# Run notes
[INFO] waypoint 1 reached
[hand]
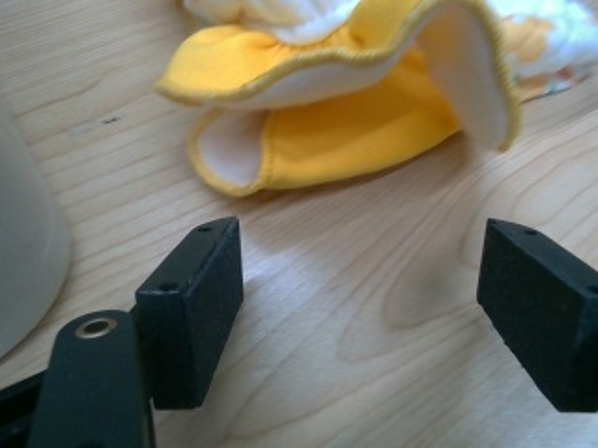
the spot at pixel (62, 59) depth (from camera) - 158 mm.
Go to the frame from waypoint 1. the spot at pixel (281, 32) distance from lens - 113 mm.
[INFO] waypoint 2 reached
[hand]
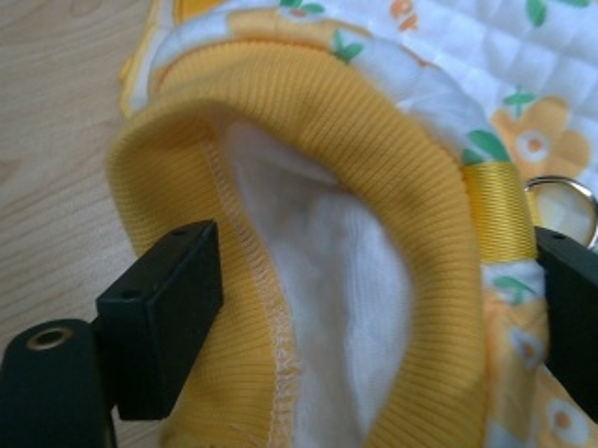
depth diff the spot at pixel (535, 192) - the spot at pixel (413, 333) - 37 mm.
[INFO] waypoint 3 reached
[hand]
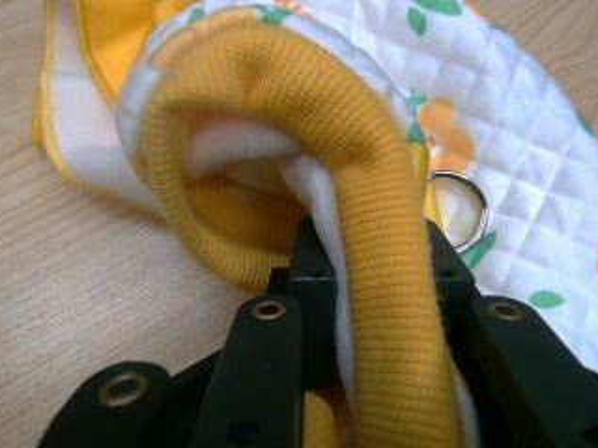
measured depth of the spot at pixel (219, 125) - 83 mm.
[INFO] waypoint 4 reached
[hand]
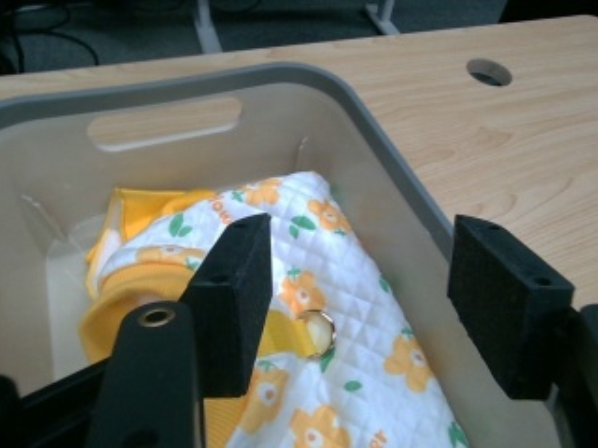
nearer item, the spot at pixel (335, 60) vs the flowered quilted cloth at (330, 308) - The flowered quilted cloth at (330, 308).
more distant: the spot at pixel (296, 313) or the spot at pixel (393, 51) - The spot at pixel (393, 51).
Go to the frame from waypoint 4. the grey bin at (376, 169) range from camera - 210 mm.
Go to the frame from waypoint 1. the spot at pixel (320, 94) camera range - 96 mm.
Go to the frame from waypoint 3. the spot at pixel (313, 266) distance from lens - 79 mm.
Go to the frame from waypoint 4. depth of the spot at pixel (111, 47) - 1359 mm.
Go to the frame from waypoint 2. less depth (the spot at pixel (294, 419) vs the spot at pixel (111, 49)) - The spot at pixel (294, 419).
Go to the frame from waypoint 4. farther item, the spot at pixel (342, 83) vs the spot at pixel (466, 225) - The spot at pixel (342, 83).
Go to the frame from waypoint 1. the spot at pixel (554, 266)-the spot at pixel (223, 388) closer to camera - The spot at pixel (554, 266).
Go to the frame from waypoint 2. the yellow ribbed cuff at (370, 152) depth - 78 mm.
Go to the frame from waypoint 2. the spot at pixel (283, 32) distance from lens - 88 mm.
